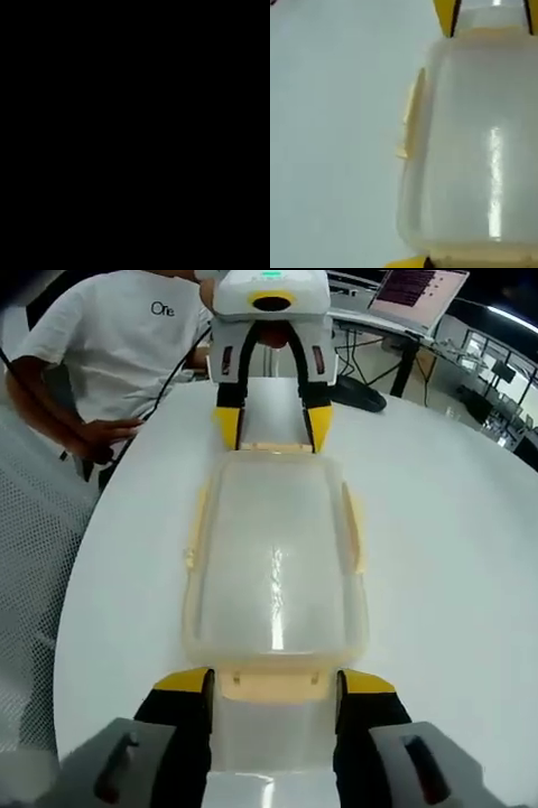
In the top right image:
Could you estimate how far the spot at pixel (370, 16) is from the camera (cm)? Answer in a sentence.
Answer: The spot at pixel (370, 16) lies at roughly 30.2 centimeters from the camera.
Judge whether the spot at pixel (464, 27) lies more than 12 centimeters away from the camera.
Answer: Yes
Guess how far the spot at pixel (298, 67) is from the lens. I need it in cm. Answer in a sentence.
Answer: The spot at pixel (298, 67) has a depth from the camera of 30.9 centimeters.
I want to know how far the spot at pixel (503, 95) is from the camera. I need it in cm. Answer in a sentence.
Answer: In this image, the depth of the spot at pixel (503, 95) is roughly 16.1 centimeters.
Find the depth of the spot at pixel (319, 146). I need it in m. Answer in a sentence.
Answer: The camera is separated from the spot at pixel (319, 146) by 0.208 meters.
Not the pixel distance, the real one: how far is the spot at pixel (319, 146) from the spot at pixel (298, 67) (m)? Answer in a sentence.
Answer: From the spot at pixel (319, 146) to the spot at pixel (298, 67) it is 0.164 meters.
